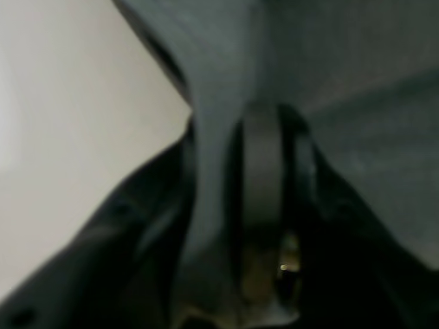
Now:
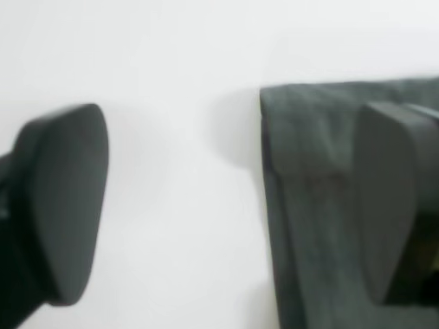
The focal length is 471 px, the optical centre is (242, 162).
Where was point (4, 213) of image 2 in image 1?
on the gripper
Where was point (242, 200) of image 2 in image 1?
out of view
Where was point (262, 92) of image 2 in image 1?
out of view
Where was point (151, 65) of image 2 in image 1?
out of view
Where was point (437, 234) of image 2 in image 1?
on the gripper
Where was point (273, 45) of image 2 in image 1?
out of view
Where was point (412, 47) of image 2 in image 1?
out of view
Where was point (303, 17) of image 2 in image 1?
out of view
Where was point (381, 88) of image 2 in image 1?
out of view
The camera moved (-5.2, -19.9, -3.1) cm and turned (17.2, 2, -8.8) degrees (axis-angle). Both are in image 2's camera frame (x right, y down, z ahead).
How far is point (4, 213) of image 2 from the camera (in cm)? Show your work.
In image 1: it moves with the camera, so can't triangulate
Depth by eye: about 7.7 cm
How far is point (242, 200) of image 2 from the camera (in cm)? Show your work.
In image 1: out of view, so can't triangulate
Depth by eye: about 16.9 cm
